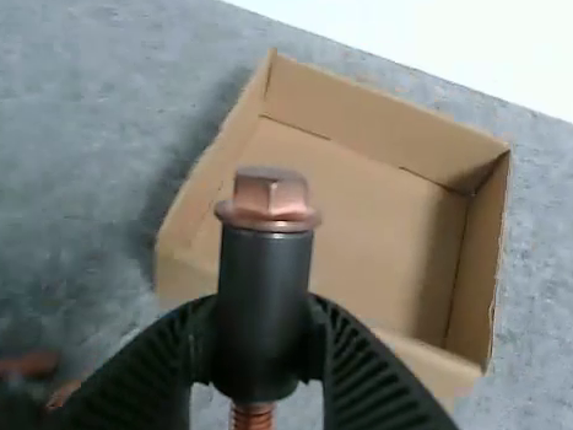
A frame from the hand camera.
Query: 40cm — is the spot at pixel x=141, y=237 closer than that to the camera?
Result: Yes.
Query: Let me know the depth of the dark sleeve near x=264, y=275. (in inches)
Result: Close to 4.3in.
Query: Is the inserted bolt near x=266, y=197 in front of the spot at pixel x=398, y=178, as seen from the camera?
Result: Yes.
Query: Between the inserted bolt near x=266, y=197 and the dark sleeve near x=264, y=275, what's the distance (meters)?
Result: I'd say 0.016m.
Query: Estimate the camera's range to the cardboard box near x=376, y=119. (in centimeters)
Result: It's about 33.5cm away.
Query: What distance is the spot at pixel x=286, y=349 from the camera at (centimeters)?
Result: It's about 11.4cm away.
